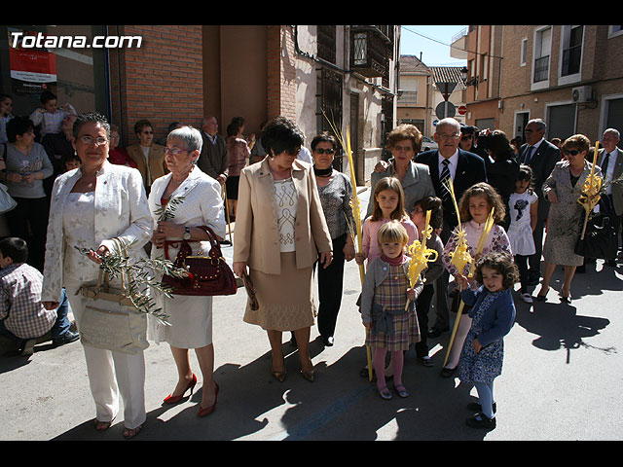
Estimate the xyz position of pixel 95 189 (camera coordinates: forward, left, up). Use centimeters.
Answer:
(305, 129, 27)

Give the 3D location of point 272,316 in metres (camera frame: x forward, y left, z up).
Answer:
(3.83, 0.30, -0.63)

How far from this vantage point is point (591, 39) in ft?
61.1

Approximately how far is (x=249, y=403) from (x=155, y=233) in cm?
138

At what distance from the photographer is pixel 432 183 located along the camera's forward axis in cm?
478

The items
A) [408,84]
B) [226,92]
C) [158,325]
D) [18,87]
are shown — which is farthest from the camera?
[408,84]

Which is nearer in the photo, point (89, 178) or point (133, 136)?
point (89, 178)

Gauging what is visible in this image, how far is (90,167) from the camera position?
311 cm

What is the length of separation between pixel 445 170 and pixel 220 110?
6334mm

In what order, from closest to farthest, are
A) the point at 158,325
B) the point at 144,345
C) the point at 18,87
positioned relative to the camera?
the point at 144,345
the point at 158,325
the point at 18,87

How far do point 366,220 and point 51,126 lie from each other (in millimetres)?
4761

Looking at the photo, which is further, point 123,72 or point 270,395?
point 123,72

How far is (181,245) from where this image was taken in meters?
3.32

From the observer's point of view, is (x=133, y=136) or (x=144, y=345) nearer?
(x=144, y=345)

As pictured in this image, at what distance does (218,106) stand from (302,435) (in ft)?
26.1

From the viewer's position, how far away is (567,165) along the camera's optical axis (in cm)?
602

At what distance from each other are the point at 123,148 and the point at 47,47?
169 centimetres

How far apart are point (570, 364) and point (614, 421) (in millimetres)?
930

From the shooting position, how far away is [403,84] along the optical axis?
5078 centimetres

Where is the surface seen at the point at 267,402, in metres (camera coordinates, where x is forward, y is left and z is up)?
(3.66, 0.32, -1.22)

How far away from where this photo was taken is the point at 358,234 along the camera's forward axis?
395 cm

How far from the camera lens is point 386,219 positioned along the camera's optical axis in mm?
3988

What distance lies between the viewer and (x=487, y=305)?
11.2ft
